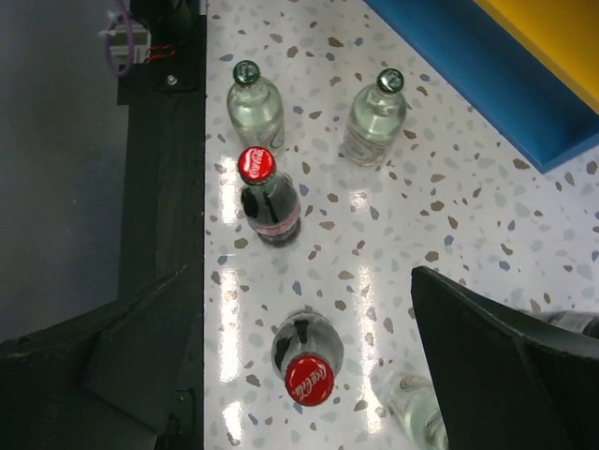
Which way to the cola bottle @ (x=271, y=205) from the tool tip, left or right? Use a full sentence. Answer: To grasp the cola bottle @ (x=271, y=205), the jaws have to slide left.
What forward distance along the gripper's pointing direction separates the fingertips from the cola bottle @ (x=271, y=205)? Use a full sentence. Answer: The fingertips would draw level with the cola bottle @ (x=271, y=205) after a forward move of 14.4 cm.
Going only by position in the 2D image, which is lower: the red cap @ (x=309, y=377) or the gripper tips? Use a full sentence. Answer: The red cap @ (x=309, y=377) is lower in the 2D image.
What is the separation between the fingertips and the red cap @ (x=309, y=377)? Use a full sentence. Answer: Measured at the fingertips, my distance to the red cap @ (x=309, y=377) is 7.9 cm.
